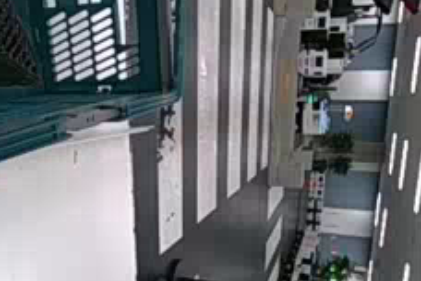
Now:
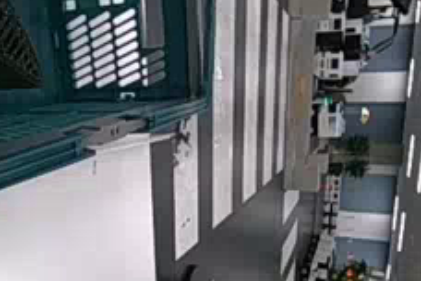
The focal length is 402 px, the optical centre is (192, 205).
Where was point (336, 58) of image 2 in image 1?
[321, 56]
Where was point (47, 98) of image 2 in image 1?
[27, 91]
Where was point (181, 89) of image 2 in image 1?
[154, 83]
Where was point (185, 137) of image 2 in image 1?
[169, 133]
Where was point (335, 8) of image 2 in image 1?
[319, 6]
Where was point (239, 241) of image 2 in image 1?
[223, 236]
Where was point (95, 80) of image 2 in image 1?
[74, 74]
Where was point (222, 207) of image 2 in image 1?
[206, 202]
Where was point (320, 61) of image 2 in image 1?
[304, 59]
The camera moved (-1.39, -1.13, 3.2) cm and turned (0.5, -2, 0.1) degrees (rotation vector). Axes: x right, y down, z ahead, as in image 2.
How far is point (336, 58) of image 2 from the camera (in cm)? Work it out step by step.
In image 1: (321, 56)
Lens distortion: small
Corrected for the turn = (321, 56) rotated by (-0.5, 2, -0.1) degrees = (336, 58)
Shift in x = 336 - 336 = 0 px, too small to triangulate
Depth by eye ~ 822.2 cm
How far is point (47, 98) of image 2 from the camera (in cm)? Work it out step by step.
In image 1: (27, 91)
Lens distortion: small
Corrected for the turn = (27, 91) rotated by (-0.5, 2, -0.1) degrees = (43, 97)
Shift in x = 43 - 47 = -4 px, too small to triangulate
Depth by eye ~ 38.8 cm
